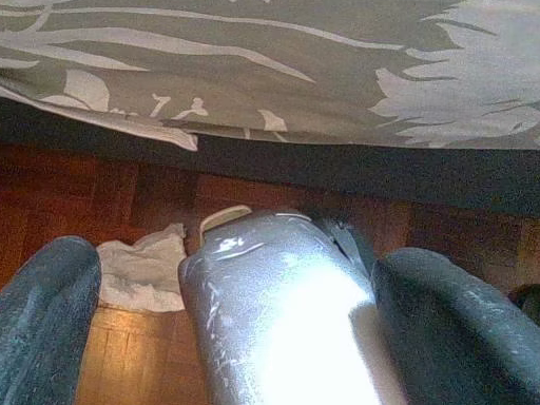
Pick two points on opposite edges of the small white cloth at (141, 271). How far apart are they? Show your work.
True size ~ 8.6 cm
Edges: (140, 240), (144, 309)
Size in pixels = sqrt((144 - 140)**2 + (309 - 240)**2) = 69 px
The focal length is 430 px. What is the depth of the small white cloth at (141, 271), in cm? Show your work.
Depth = focal length * true size / size in pixels = 430 * 8.6 / 69 = 53.6 cm
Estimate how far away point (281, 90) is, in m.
0.219
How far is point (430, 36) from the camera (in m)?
0.166
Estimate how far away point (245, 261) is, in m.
0.139
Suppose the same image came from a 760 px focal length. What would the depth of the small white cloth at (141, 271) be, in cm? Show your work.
Depth = focal length * true size / size in pixels = 760 * 8.6 / 69 = 94.7 cm
